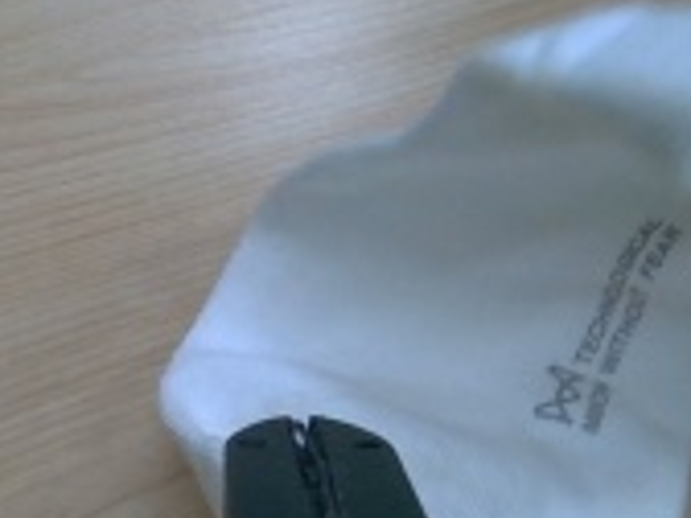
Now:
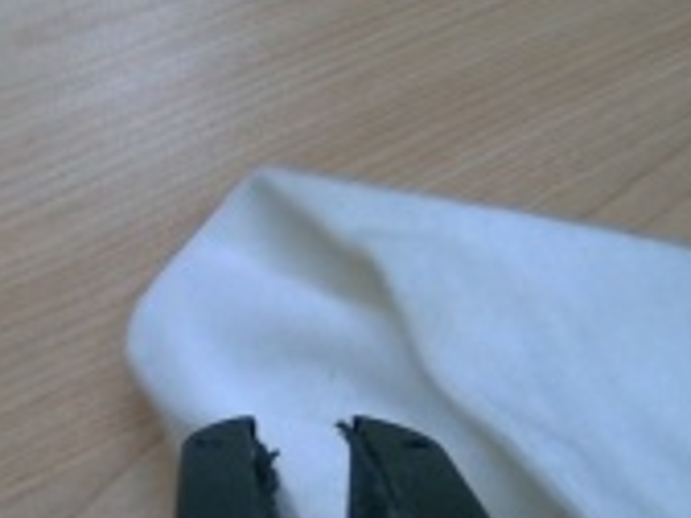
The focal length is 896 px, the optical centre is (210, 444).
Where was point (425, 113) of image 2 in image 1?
out of view
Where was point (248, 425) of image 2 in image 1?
on the gripper
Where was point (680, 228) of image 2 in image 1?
out of view
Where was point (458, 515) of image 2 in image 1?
on the gripper
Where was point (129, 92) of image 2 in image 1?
out of view
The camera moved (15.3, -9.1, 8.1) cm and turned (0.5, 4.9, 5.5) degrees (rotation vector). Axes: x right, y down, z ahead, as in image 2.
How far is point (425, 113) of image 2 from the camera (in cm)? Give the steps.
Match in image 1: out of view, so can't triangulate
Estimated depth ≈ 16.9 cm
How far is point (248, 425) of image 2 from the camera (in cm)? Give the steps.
Match in image 1: it moves with the camera, so can't triangulate
Estimated depth ≈ 9.8 cm
